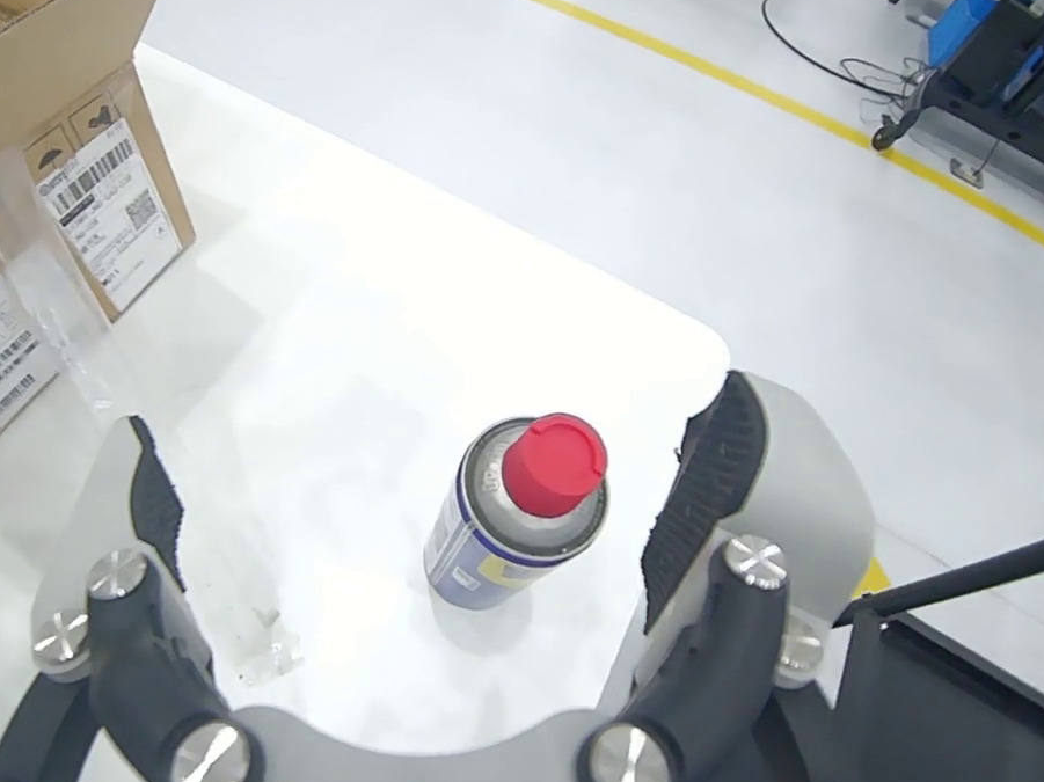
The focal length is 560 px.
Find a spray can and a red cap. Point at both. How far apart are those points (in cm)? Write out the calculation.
Spray can: at (526, 499), depth ~ 21.0 cm
Red cap: at (557, 461), depth ~ 19.9 cm
Difference in the image plane ~ 1.9 cm
Depth difference = 21.0 - 19.9 = 1.1 cm
Straight-line distance = sqrt(difference in the image plane**2 + depth difference**2) = sqrt(1.9**2 + 1.1**2) = 2.2 cm
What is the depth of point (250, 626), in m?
0.34
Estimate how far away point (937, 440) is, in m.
1.22
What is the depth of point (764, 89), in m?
1.89
